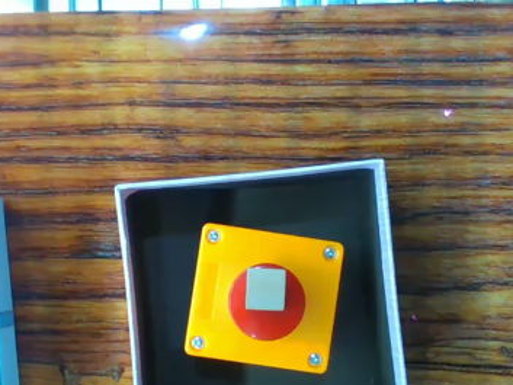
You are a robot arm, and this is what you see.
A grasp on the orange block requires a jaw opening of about 7.7 centimetres.
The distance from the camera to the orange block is 33.6 centimetres.
